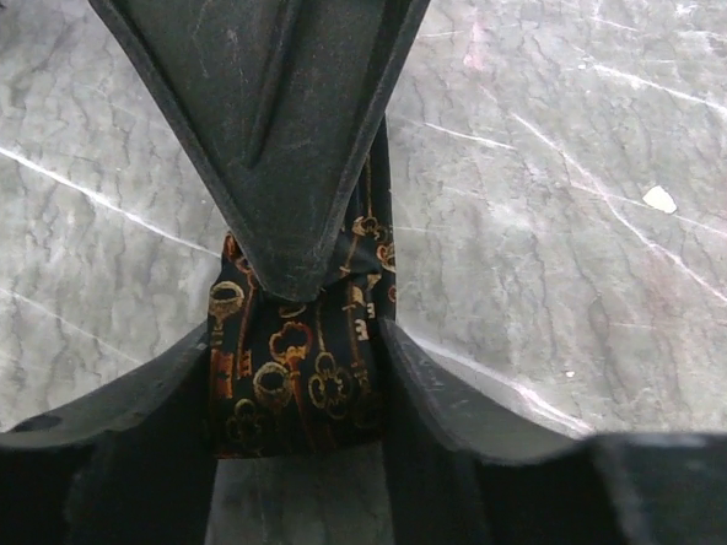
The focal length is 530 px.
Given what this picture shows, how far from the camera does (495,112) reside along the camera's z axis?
19.1 cm

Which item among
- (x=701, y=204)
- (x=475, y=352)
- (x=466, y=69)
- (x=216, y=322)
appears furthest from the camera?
(x=466, y=69)

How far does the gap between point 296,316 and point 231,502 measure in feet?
0.18

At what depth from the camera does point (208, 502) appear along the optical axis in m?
0.12

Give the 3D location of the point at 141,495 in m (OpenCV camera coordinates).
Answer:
(-0.034, 0.035, 0.080)

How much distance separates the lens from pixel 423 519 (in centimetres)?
9.1

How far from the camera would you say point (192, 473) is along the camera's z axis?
4.31 inches

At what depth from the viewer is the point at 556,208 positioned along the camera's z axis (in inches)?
6.94

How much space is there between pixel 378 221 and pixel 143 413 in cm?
9.4

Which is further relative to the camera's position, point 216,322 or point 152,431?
point 216,322

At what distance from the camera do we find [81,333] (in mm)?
154

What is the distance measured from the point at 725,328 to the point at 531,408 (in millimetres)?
64

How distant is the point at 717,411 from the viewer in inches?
5.97

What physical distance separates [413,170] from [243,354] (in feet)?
0.30

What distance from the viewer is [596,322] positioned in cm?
16.1

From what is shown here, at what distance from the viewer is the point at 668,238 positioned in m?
0.17

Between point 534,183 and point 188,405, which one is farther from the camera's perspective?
point 534,183

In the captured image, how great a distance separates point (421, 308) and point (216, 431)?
7.1 cm

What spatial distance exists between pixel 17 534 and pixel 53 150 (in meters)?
0.16

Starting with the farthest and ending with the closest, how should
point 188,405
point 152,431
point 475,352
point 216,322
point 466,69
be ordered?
point 466,69 > point 475,352 > point 216,322 > point 188,405 > point 152,431

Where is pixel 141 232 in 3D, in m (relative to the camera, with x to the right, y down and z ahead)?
(-0.073, -0.013, 0.168)

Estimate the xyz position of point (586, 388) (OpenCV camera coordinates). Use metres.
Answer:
(0.062, 0.032, 0.153)
